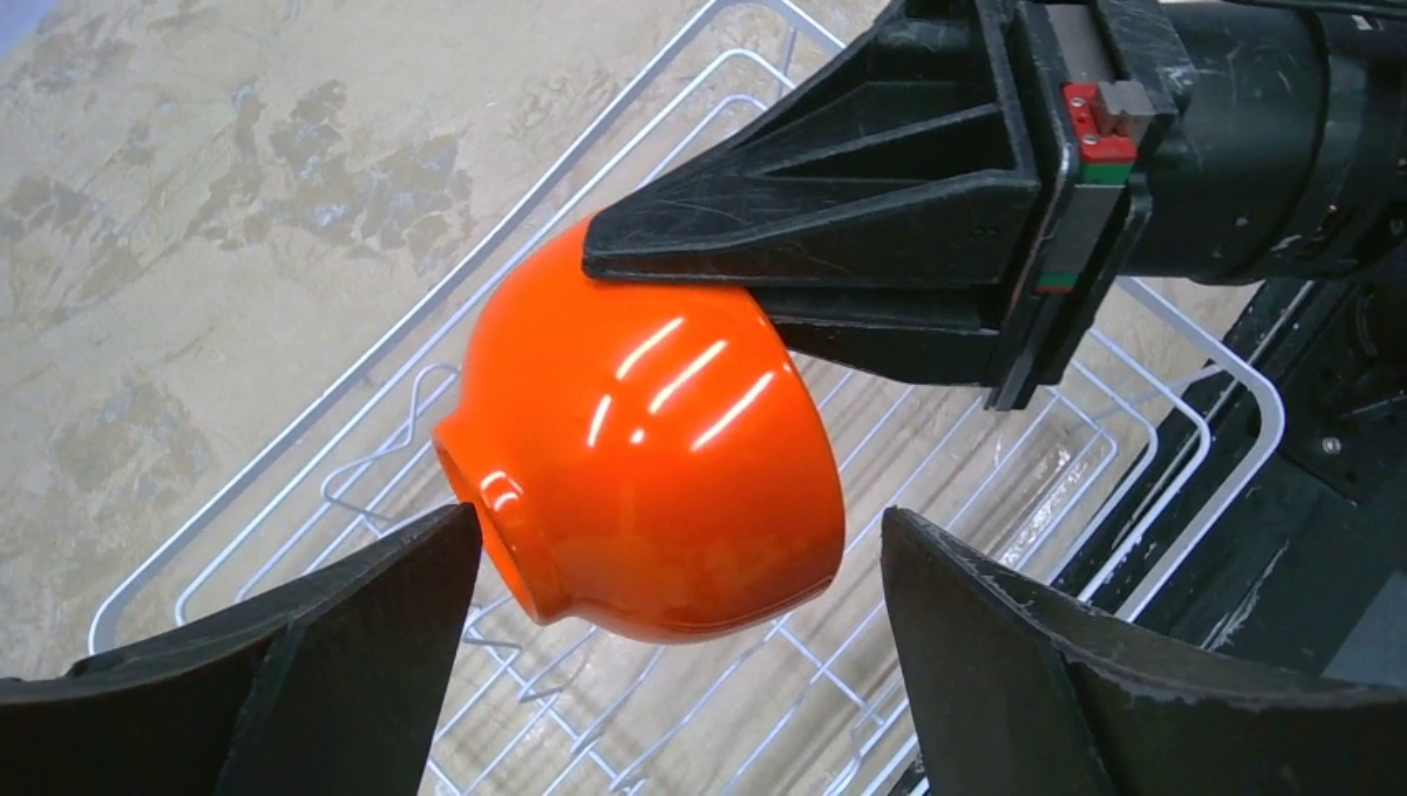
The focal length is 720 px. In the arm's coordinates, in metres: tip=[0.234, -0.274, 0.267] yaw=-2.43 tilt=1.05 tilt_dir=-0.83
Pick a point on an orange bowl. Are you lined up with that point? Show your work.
Orange bowl: at (632, 446)
Going straight down, the gripper lands at: (677, 519)
Gap right in the image ≈ -0.007 m
Gap up in the image ≈ 0.012 m
Image right, in the arm's axes = (cos(yaw), sin(yaw)) = (cos(-2.43), sin(-2.43)) = (-0.757, -0.653)
Image up, in the arm's axes = (-sin(yaw), cos(yaw)) = (0.653, -0.757)
Move = gap right * image right + gap up * image up = -0.007 * (-0.757, -0.653) + 0.012 * (0.653, -0.757) = (0.013, -0.005) m
Goal = tip + move = (0.234, -0.274) + (0.013, -0.005) = (0.247, -0.279) m
Distance to move = sqrt(0.013^2 + (-0.005)^2) = 0.014 m
Lined up (within 0.02 m)? 0.014 < 0.02, so yes
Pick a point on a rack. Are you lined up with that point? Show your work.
Rack: at (764, 712)
Going straight down, the gripper lands at: (677, 519)
Gap right in the image ≈ 0.025 m
Gap up in the image ≈ -0.092 m
Image right, in the arm's axes = (cos(yaw), sin(yaw)) = (cos(-2.43), sin(-2.43)) = (-0.757, -0.653)
Image up, in the arm's axes = (-sin(yaw), cos(yaw)) = (0.653, -0.757)
Move = gap right * image right + gap up * image up = 0.025 * (-0.757, -0.653) + (-0.092) * (0.653, -0.757) = (-0.079, 0.053) m
Goal = tip + move = (0.234, -0.274) + (-0.079, 0.053) = (0.155, -0.221) m
Distance to move = sqrt((-0.079)^2 + 0.053^2) = 0.095 m
Lined up (within 0.02 m)? 0.095 >= 0.02, so no
